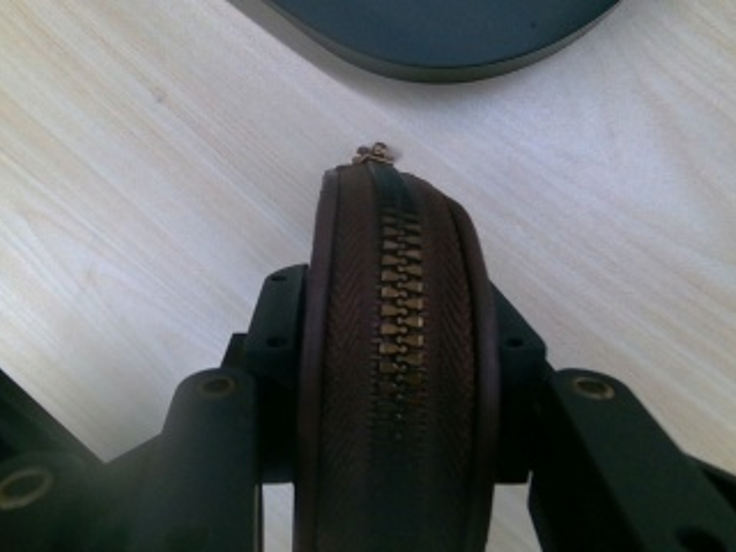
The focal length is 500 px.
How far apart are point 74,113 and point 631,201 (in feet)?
0.709

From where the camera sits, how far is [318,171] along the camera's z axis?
18.9 centimetres

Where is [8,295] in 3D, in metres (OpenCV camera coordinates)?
(-0.165, 0.009, 0.216)

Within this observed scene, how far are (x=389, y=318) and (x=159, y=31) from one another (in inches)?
6.76

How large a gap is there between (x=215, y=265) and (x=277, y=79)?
77mm

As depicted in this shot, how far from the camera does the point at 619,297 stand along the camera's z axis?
0.187 metres

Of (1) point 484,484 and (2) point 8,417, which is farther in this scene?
(2) point 8,417

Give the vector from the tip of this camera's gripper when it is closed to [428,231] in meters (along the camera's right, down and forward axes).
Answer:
(0.010, -0.014, -0.027)

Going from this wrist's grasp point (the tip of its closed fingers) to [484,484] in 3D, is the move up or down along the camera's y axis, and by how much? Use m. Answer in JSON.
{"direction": "down", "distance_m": 0.024}

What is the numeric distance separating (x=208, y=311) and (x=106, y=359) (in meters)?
0.056

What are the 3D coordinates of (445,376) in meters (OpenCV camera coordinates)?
(0.011, 0.015, 0.074)

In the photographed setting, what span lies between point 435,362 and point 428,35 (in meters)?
0.138

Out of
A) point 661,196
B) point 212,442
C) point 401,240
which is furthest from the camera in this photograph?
point 661,196

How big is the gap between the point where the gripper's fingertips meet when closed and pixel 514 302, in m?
0.096

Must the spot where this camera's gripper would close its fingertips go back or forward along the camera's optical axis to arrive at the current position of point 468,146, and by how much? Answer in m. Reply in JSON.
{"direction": "forward", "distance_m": 0.070}

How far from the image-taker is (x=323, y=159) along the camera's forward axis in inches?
7.40

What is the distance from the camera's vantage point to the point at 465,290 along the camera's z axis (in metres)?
0.082

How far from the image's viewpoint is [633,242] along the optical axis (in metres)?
0.183

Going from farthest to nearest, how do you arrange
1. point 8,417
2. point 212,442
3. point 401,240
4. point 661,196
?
point 8,417 → point 661,196 → point 401,240 → point 212,442

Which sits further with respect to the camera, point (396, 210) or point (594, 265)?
point (594, 265)

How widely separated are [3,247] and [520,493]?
24.6 centimetres

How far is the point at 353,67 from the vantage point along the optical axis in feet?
0.594

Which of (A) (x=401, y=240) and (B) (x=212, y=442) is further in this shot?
(A) (x=401, y=240)

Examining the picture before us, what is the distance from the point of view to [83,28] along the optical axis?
189mm

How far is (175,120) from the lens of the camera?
192 mm

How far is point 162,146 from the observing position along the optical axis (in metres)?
0.194

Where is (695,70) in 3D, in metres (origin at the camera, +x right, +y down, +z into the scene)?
(0.106, -0.067, 0.170)
